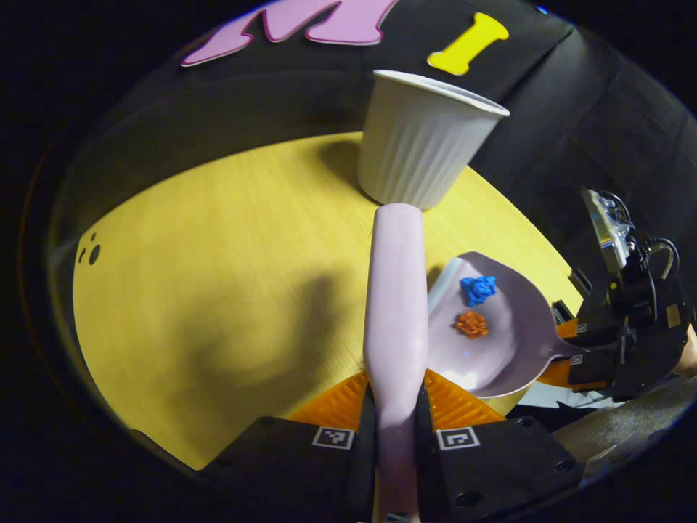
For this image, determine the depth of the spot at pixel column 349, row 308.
Close to 24.0 cm.
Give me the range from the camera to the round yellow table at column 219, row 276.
The depth is 23.9 cm.
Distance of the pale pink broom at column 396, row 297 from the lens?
The pale pink broom at column 396, row 297 sits about 11.1 cm away.
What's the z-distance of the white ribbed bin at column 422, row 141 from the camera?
22.6 cm or so.
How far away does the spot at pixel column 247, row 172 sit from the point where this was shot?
34.7 cm or so.
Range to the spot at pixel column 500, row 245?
I'd estimate 32.3 cm.
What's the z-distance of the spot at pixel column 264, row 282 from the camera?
About 24.5 cm.
